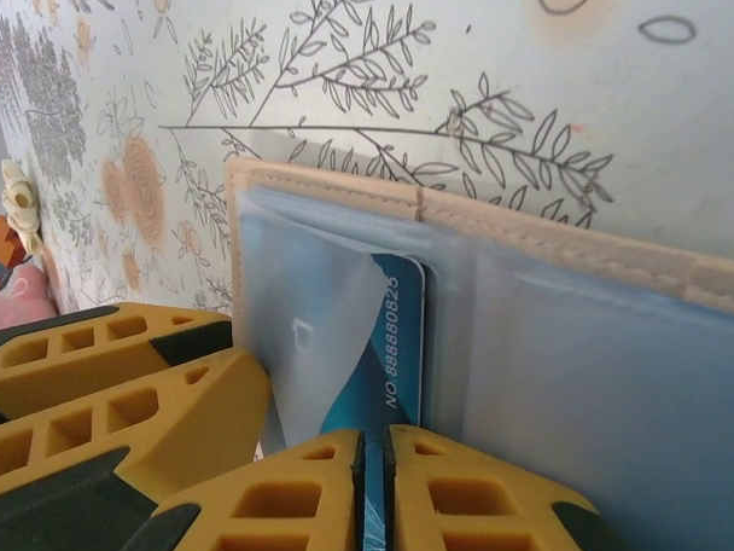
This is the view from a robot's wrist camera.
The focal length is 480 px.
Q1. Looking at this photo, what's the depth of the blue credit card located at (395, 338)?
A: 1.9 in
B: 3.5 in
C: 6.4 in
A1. B

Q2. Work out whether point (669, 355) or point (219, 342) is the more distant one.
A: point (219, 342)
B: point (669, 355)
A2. A

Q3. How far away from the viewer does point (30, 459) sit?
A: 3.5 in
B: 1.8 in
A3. A

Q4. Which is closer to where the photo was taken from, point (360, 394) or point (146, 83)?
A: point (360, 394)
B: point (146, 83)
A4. A

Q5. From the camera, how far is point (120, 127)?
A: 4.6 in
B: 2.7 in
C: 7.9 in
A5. C

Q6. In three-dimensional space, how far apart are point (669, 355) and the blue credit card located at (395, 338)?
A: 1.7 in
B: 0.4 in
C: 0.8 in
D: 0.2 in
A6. A

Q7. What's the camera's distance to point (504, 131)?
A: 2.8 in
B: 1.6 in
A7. A

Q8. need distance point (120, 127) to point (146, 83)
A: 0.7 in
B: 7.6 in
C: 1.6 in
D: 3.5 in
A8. C

